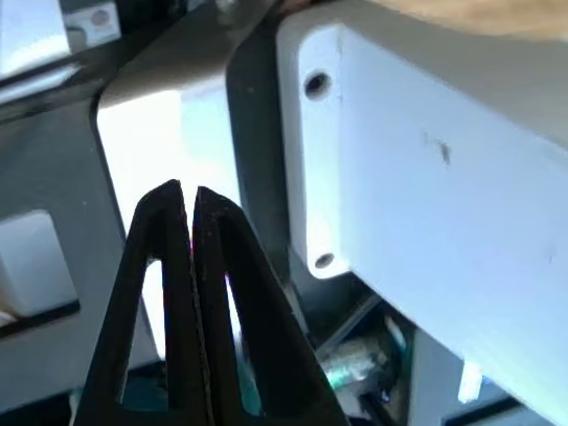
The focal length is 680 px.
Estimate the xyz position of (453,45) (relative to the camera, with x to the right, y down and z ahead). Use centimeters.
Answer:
(5.2, -5.4, 23.7)

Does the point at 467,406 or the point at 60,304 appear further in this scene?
the point at 467,406

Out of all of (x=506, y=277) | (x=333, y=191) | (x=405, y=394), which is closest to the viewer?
(x=506, y=277)

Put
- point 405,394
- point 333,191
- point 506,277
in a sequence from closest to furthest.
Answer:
point 506,277, point 333,191, point 405,394

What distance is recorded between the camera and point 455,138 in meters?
0.228

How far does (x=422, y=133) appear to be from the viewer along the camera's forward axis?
240 mm

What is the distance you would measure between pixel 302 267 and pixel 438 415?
139 mm

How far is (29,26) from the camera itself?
18.63 inches

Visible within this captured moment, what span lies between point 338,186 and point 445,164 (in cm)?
6.4

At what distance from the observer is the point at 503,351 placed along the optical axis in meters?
0.246

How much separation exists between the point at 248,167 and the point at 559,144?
11.8 centimetres

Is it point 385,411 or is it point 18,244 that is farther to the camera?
point 385,411

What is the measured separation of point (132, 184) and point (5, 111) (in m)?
0.056

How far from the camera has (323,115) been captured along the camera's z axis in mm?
270

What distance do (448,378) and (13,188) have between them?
0.249 metres

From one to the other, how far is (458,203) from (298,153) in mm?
67

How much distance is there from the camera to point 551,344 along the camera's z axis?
226 millimetres

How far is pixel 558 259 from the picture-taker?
21.0cm

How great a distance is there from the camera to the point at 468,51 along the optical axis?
234 millimetres

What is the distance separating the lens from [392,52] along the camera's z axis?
0.239 metres

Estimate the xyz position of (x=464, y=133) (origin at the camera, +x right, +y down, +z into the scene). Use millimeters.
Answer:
(53, -24, 224)

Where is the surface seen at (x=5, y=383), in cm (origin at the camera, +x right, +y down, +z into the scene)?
(-13.1, 8.1, 30.2)
